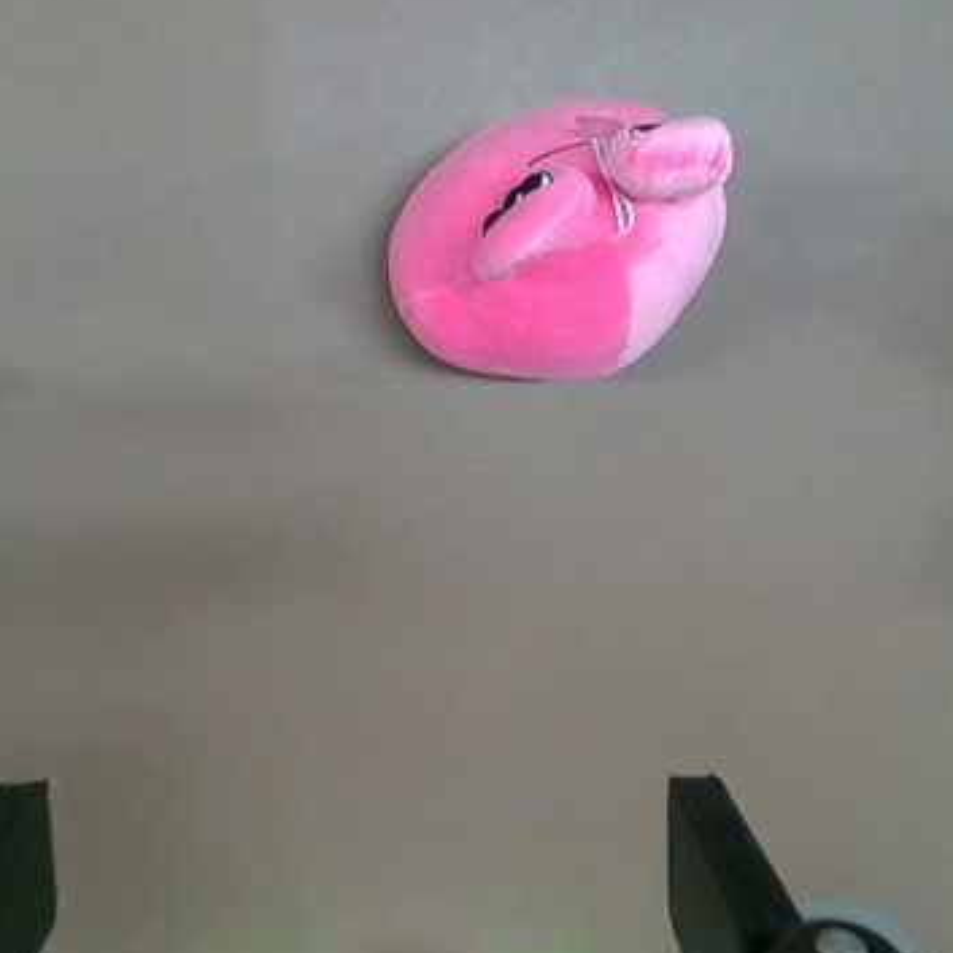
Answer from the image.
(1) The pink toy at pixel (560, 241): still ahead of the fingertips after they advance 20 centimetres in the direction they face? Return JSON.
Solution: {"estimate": true}
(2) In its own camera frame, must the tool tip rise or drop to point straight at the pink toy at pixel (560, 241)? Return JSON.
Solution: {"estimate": "up"}
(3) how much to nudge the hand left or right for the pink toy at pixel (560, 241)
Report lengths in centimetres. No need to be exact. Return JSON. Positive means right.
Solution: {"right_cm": 7}
